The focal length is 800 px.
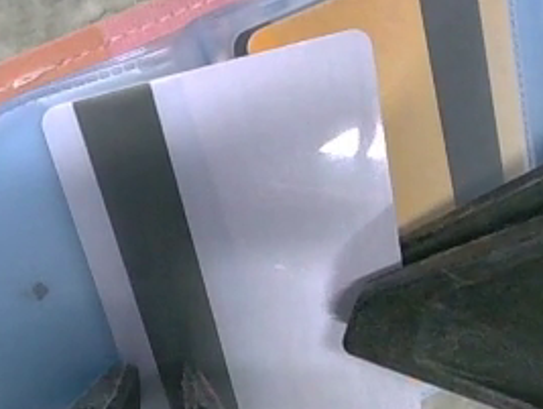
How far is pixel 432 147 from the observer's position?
16.2cm

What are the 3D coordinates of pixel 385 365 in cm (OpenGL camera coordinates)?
(2.0, -2.8, -14.0)

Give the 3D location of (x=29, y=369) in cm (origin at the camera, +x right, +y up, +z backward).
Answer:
(-4.3, -2.9, -13.6)

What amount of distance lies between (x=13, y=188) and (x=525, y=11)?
4.16 inches

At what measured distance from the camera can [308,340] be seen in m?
0.149

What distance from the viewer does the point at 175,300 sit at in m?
0.142

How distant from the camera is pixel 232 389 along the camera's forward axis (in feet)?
0.491

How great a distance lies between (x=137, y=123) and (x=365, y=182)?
0.040m

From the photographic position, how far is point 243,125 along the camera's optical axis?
0.133 m

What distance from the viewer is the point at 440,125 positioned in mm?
161

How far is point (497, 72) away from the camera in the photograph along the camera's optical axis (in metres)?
0.166

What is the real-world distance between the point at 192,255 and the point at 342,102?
3.6cm

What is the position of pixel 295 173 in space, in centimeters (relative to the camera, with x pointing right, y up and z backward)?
(0.4, 0.5, -13.8)

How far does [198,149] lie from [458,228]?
48 millimetres

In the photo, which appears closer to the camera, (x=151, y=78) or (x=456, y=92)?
(x=151, y=78)

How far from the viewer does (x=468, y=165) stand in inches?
6.59

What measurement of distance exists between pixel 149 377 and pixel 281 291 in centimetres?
3.0

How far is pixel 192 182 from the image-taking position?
135 millimetres
